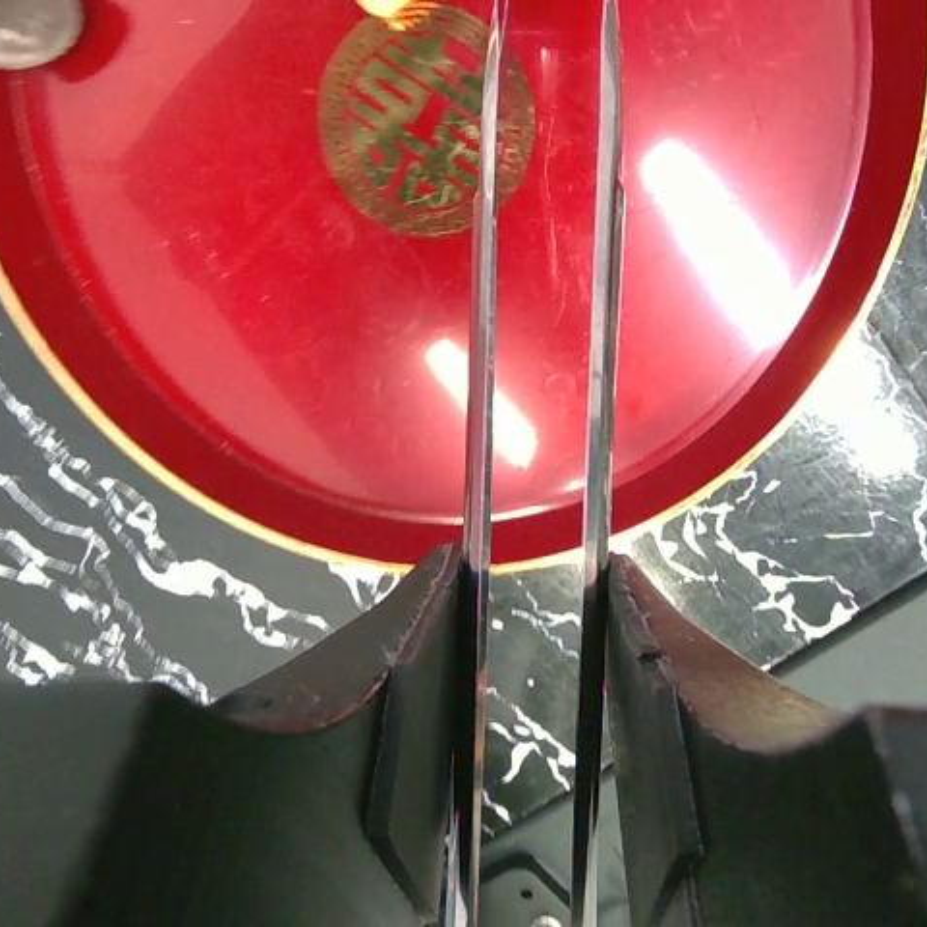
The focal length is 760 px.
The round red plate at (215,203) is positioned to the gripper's left.
